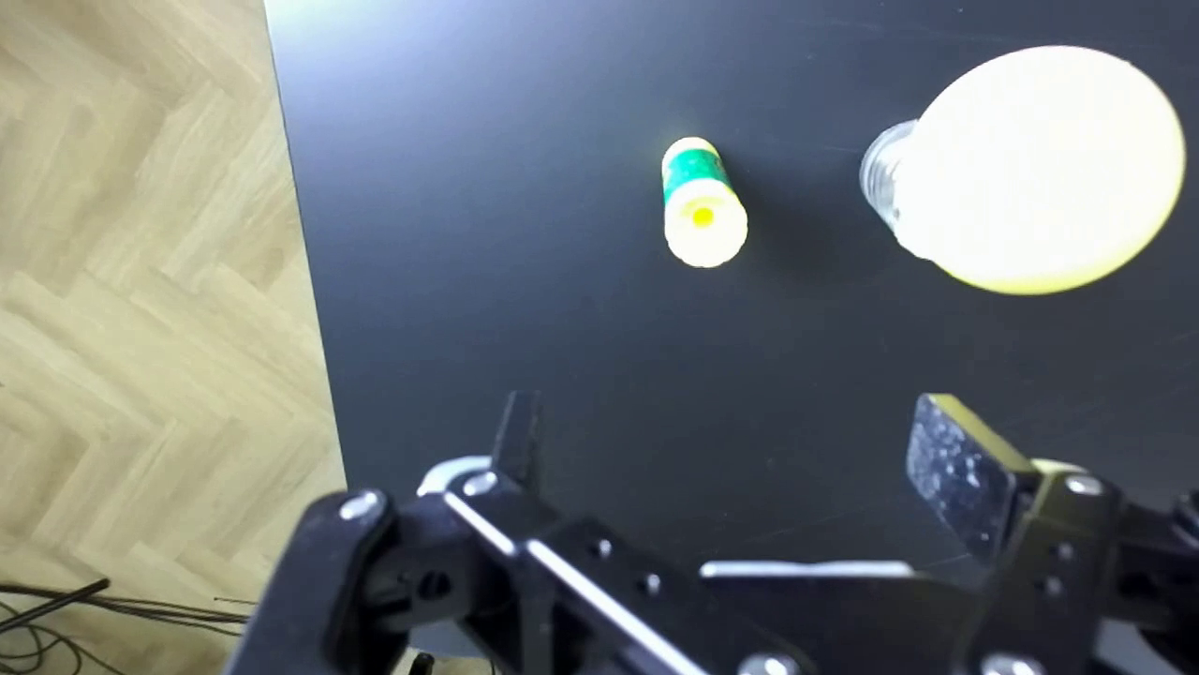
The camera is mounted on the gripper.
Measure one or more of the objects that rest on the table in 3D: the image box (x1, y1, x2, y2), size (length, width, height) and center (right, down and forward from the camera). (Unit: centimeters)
green thread spool: [662, 137, 748, 268]; [3.4, 3.0, 11.6]; [4.4, -6.9, 31.4] cm

